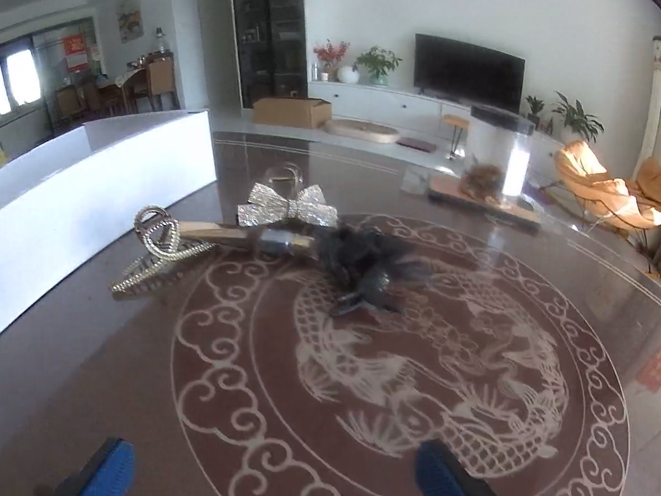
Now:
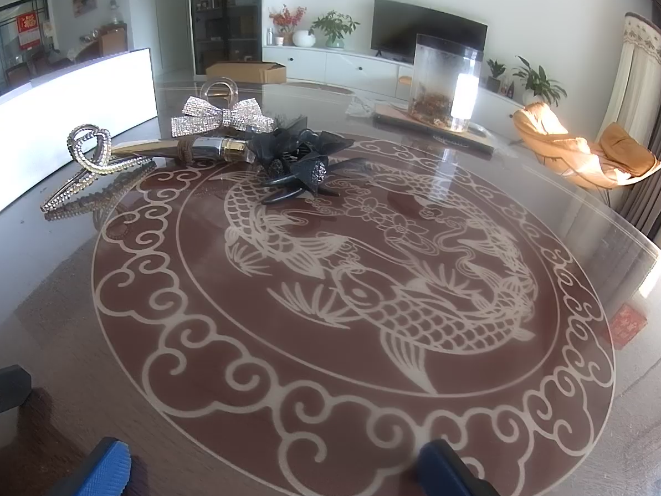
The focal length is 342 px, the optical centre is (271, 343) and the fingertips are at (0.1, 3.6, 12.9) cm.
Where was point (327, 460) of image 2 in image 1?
out of view
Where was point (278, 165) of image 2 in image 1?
[345, 276]
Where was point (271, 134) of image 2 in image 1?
[337, 235]
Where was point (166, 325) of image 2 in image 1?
[248, 446]
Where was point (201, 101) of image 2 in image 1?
[267, 189]
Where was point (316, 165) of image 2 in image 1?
[380, 277]
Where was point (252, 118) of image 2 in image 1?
[316, 209]
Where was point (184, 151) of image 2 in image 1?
[252, 244]
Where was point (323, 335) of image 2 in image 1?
[381, 464]
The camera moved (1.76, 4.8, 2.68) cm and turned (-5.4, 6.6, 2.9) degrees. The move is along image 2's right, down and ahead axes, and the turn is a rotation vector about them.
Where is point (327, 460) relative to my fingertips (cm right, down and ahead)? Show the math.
Same point in image 1: out of view, so can't triangulate
Depth by eye ≈ 11.6 cm
Right of the camera ≈ 2.0 cm
Down from the camera ≈ 4.2 cm
From the fingertips = (right, down, depth) − fingertips = (2.0, 4.2, 11.6) − (0.1, 3.6, 12.9) = (1.9, 0.6, -1.3) cm
Is that point where the fingertips would close? yes
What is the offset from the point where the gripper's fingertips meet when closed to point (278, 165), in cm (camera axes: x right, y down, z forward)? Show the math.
Same point in image 1: (345, 276)
Lens distortion: too large to triangulate
Depth by eye ≈ 20.9 cm
Right of the camera ≈ 0.5 cm
Down from the camera ≈ -12.0 cm
From the fingertips = (right, down, depth) − fingertips = (0.5, -12.0, 20.9) − (0.1, 3.6, 12.9) = (0.4, -15.6, 8.0) cm
Is that point where the fingertips would close? no
